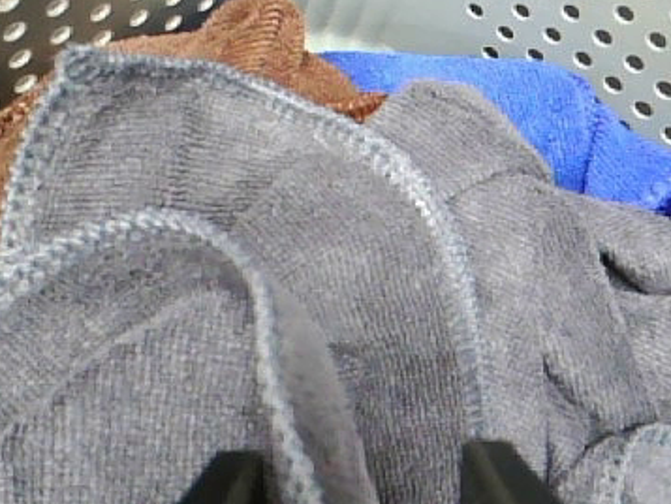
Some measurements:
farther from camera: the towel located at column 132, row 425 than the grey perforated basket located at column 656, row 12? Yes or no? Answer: No
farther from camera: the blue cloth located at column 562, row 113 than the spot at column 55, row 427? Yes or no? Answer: Yes
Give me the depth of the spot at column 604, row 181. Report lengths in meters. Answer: 0.241 meters
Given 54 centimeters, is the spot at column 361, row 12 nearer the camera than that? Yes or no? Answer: Yes
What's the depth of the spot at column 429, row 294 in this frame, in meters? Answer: 0.188 meters
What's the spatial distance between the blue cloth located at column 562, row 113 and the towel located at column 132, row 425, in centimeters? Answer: 14.7 centimeters
